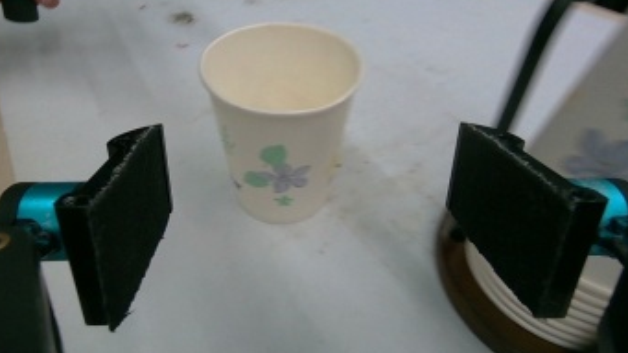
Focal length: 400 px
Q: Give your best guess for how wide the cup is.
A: 59 mm
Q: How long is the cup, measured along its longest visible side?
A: 95 mm
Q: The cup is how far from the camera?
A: 203 mm
